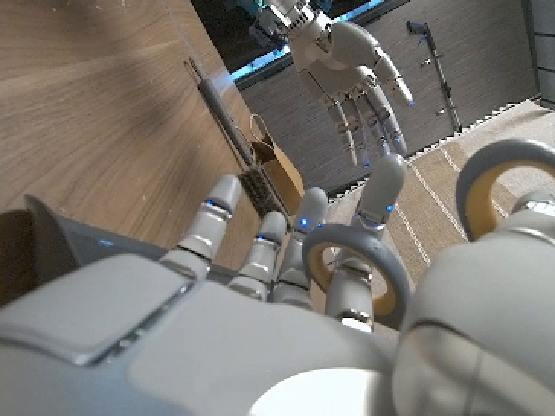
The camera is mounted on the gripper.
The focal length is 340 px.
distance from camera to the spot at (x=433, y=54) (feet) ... 6.2
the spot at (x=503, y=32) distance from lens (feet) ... 5.9
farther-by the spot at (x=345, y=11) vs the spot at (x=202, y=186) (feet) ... 4.6
